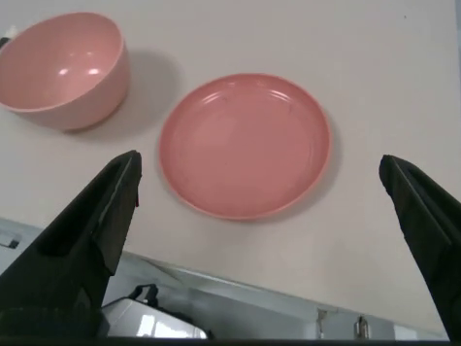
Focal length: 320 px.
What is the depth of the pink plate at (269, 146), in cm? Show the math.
Actual size: about 18.2 cm
Endpoints: (159, 146), (330, 146)
Apparent size = 330 - 159 = 171 px
Distance = focal length * actual size / apparent size = 320 * 18.2 / 171 = 34.1 cm
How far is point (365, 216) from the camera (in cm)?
31.4
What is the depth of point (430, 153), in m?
0.343
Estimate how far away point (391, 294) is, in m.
0.280
